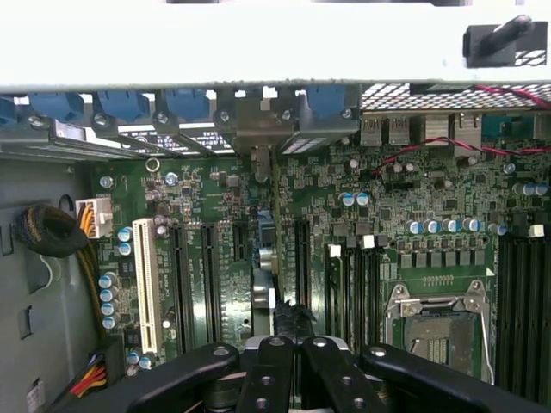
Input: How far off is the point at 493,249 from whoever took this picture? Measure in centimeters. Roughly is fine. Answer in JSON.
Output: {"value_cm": 24}
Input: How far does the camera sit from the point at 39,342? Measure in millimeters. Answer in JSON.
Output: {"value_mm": 174}
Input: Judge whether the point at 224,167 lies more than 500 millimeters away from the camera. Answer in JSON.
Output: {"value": false}
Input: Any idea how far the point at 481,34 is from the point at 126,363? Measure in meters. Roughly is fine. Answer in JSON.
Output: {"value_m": 0.25}
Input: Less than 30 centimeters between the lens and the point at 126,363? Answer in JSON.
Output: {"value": true}
